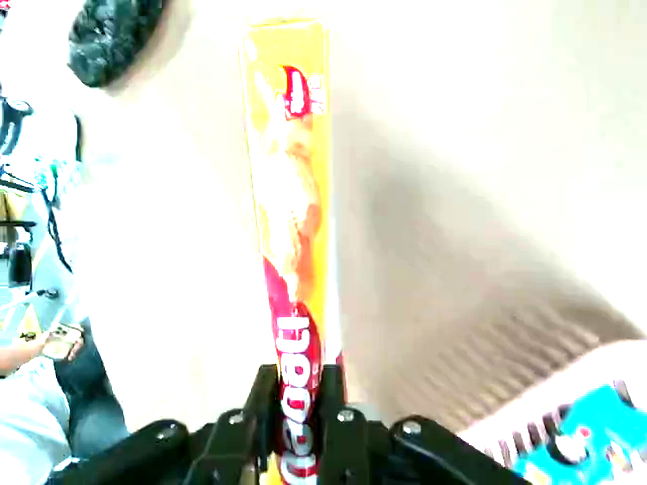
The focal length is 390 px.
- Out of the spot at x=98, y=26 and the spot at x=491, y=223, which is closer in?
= spot at x=491, y=223
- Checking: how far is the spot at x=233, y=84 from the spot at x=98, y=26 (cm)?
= 49.2
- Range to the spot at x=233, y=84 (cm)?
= 64.6
